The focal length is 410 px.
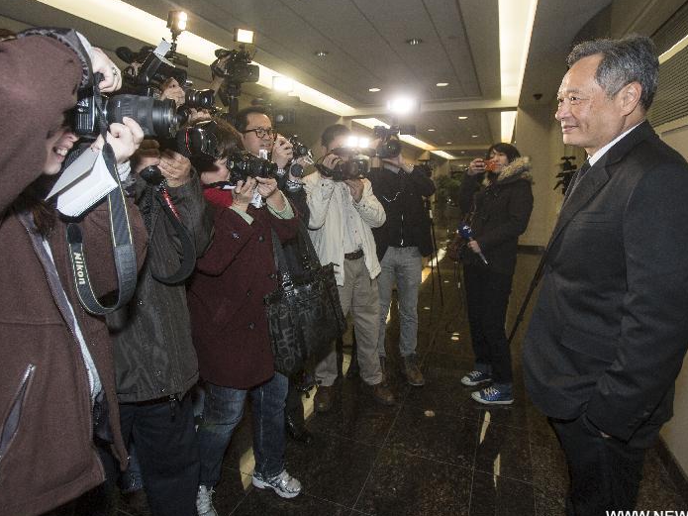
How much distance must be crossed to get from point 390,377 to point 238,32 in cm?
270

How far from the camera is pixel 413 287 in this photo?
123 inches

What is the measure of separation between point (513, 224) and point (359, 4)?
2673 millimetres

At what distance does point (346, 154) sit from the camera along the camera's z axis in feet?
8.07

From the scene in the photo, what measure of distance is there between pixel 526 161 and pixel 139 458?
8.83ft

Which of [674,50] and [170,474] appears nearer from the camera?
[170,474]

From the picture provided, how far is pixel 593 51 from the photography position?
141 centimetres

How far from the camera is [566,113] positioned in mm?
1446

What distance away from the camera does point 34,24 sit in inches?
156

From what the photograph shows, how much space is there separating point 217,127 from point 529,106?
8.98 meters

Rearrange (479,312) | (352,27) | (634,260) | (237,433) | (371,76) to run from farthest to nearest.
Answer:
(371,76), (352,27), (479,312), (237,433), (634,260)

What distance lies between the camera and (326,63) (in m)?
5.93

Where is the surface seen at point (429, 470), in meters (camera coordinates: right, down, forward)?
(0.43, 1.09, 2.20)

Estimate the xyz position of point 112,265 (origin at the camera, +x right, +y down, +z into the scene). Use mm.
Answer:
(-591, 19, 999)

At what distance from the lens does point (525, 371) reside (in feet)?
5.09

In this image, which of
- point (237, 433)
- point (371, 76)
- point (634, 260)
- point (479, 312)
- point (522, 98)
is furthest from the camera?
point (522, 98)

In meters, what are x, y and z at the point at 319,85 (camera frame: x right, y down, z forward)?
(-0.47, -3.15, 7.30)

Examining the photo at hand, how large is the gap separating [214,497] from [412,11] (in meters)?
4.42

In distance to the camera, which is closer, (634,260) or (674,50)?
(634,260)

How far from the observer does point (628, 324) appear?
1.19 meters

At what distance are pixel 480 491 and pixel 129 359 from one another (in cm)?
175

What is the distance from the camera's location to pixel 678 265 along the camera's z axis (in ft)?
3.75

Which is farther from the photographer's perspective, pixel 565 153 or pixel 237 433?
pixel 565 153
